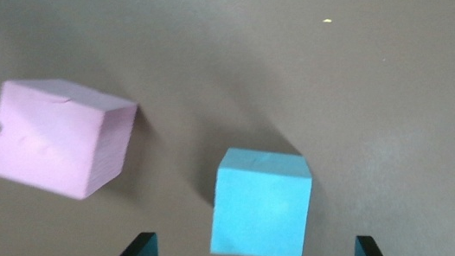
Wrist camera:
[request] If a tool sweeps the blue cube at x=262, y=187 rightward in the camera image, does the blue cube at x=262, y=187 get closer to the pink block at x=64, y=135?
[reply] no
[request] If the gripper were lined up over the pink block at x=64, y=135 but meant to reach the blue cube at x=262, y=187, which way should it shift in the image, right or left?
[reply] right
